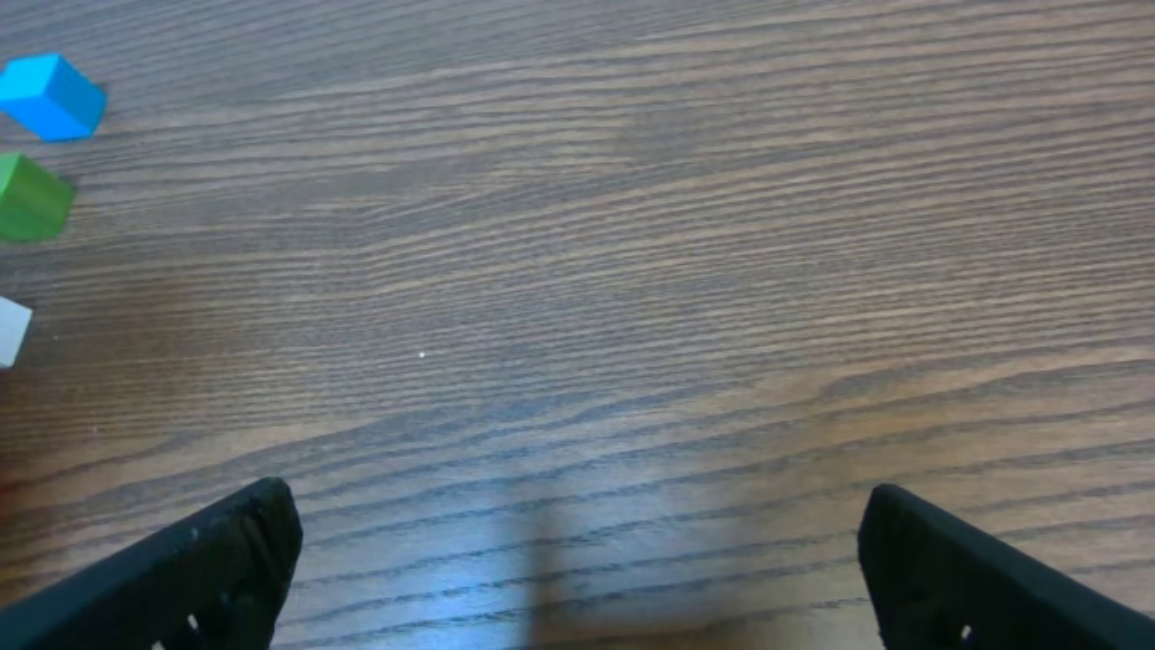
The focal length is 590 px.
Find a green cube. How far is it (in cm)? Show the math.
Pixel: (33, 192)
Edge pixels: (36, 165), (36, 239)
Apparent size = 239 - 165 = 74 px
Physical size ≈ 3.2 cm
Distance from the camera = focal length * physical size / apparent size = 590 * 3.2 / 74 = 25.5 cm
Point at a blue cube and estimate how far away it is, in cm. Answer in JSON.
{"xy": [49, 98], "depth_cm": 27.3}
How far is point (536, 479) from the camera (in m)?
0.190
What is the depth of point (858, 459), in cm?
18.0
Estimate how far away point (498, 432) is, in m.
0.198
